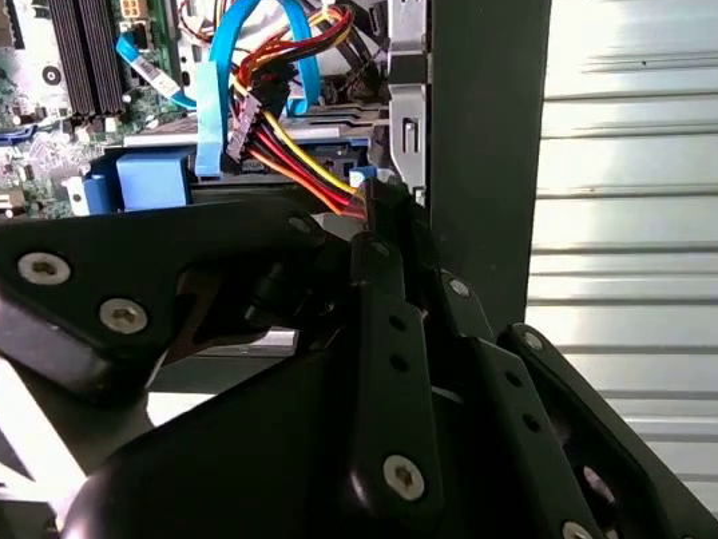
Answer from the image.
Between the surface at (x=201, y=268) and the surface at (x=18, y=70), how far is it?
~331 mm
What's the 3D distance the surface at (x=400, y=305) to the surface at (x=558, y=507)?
~43 mm
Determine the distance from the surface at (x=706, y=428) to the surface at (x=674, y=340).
~87 mm
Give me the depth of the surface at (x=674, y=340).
~387 mm
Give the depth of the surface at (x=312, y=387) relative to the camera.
~83 mm
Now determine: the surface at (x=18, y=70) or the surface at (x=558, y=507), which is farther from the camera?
the surface at (x=18, y=70)
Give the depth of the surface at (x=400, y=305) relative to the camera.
~101 mm
